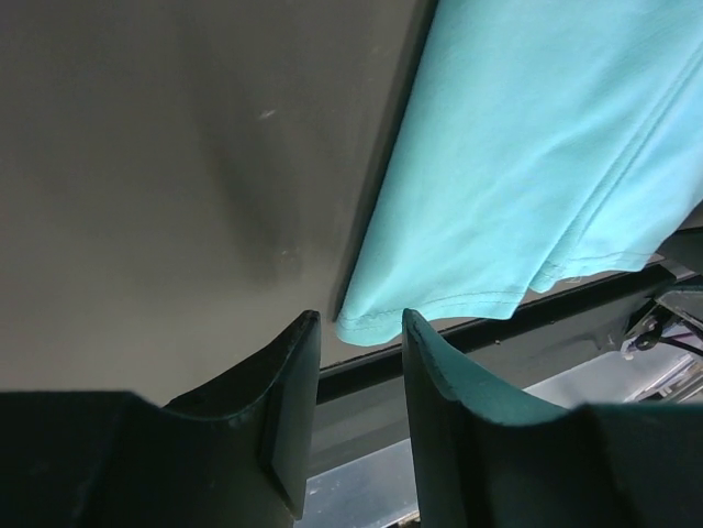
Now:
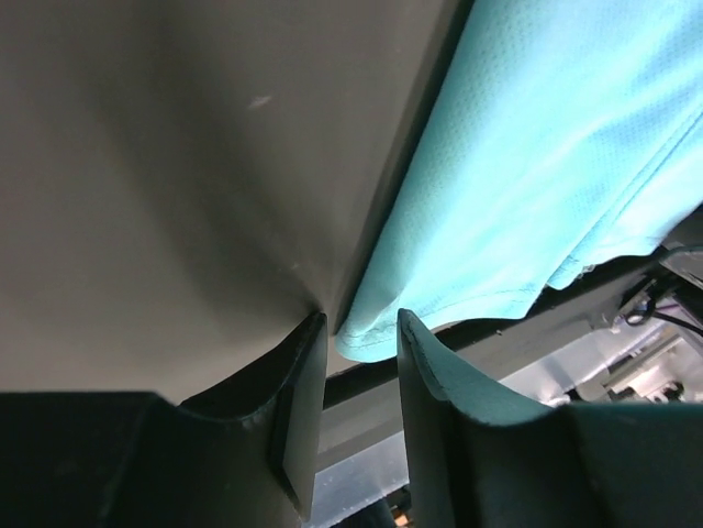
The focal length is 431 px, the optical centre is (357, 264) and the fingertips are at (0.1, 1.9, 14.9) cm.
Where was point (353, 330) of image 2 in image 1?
[348, 313]
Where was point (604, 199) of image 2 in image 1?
[570, 208]
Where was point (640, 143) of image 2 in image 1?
[595, 158]
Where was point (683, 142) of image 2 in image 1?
[638, 160]
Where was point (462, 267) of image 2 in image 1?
[443, 265]
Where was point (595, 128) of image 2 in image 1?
[553, 145]
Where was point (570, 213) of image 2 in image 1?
[541, 220]
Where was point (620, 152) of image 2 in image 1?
[578, 166]
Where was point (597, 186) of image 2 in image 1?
[562, 196]
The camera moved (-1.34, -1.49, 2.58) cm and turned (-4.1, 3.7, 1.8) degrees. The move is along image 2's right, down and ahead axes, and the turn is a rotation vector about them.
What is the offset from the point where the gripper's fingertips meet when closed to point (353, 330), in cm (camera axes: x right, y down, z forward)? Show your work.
Match in image 1: (348, 313)
Lens distortion: small
Corrected for the turn = (348, 313) rotated by (4.1, -3.7, -1.8) degrees = (321, 283)
Shift in y = 283 - 330 = -47 px
Pixels from centre = 283 - 264 = 19 px
Depth = (focal length * move down - pixels from centre * move ahead) / shift = (431 * (-1.49) - 19 * 2.58) / (-47) = (-642.19 - 49.02) / (-47) = -691.21 / (-47) = 14.7 cm
Right of the camera = (x - centre x) * depth / focal length = (353 - 357) * 14.7 / 431 = -0.1 cm
Down from the camera = (y - centre y) * depth / focal length = (330 - 264) * 14.7 / 431 = 2.3 cm
Offset = (right, down, depth) - fingertips = (-0.1, 2.3, 14.7) - (0.1, 1.9, 14.9) = (-0.2, 0.4, -0.2) cm
Would the fingertips close on that exact spot? yes
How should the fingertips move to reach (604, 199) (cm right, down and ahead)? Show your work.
Match in image 1: (570, 208)
Lens distortion: small
Corrected for the turn = (570, 208) rotated by (4.1, -3.7, -1.8) degrees = (536, 172)
Shift in x = 536 - 604 = -68 px
Pixels from centre = 536 - 357 = 179 px
Depth = (focal length * move right - pixels from centre * move ahead) / shift = (431 * (-1.34) - 179 * 2.58) / (-68) = (-577.54 - 461.82) / (-68) = -1039.36 / (-68) = 15.3 cm
Right of the camera = (x - centre x) * depth / focal length = (604 - 357) * 15.3 / 431 = 8.8 cm
Down from the camera = (y - centre y) * depth / focal length = (199 - 264) * 15.3 / 431 = -2.3 cm
Offset = (right, down, depth) - fingertips = (8.8, -2.3, 15.3) - (0.1, 1.9, 14.9) = (8.7, -4.2, 0.4) cm
Would the fingertips close on that exact spot? no
